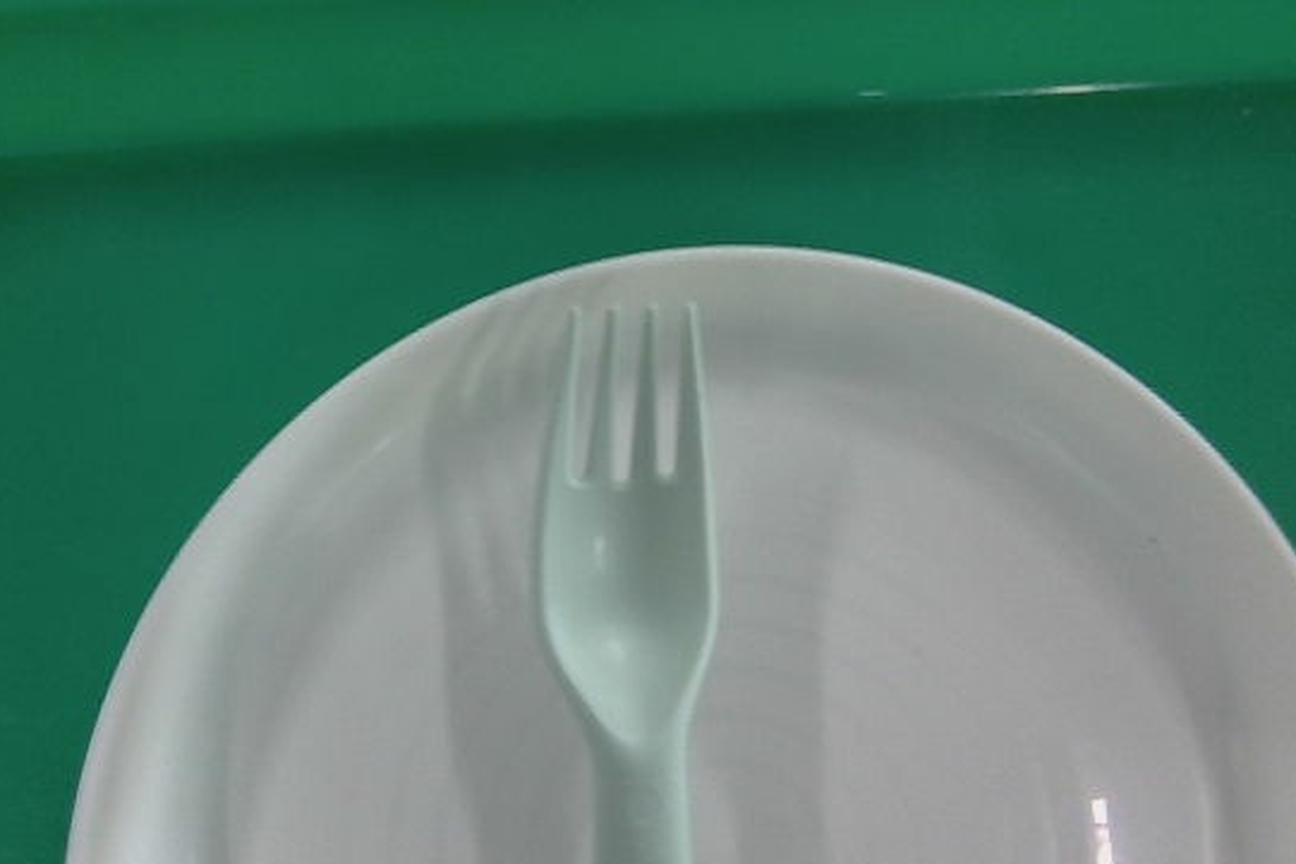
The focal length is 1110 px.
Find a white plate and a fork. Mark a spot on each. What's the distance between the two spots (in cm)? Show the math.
White plate: pixel (1019, 692), depth ≈ 17.3 cm
Fork: pixel (624, 542), depth ≈ 16.7 cm
Gap in the image plane ≈ 6.7 cm
Depth gap = 17.3 - 16.7 = 0.6 cm
Straight-line distance = sqrt(gap in the image plane^2 + depth gap^2) = sqrt(6.7^2 + 0.6^2) = 6.7 cm
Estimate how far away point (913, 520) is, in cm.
17.5
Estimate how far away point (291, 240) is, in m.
0.18
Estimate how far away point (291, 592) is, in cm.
16.6
